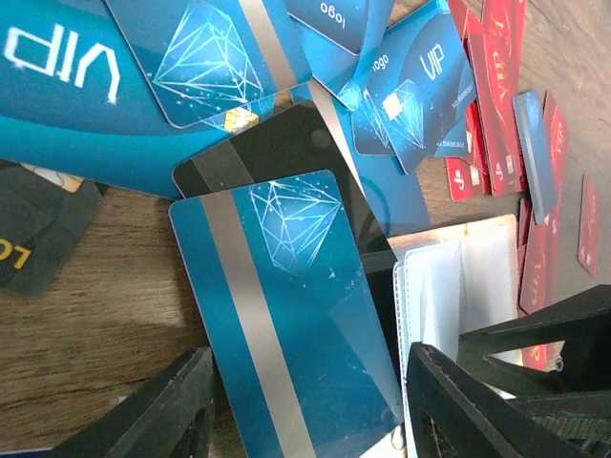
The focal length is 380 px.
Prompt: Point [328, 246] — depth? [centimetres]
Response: About 11.5 cm.

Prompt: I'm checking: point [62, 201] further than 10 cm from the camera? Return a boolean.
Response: False

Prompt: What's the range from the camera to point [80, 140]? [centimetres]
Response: About 8.0 cm.

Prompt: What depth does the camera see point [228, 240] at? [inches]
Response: About 3.8 in.

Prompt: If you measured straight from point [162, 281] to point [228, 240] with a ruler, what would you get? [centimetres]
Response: About 1.9 cm.

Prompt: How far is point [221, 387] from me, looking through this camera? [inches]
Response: About 4.0 in.

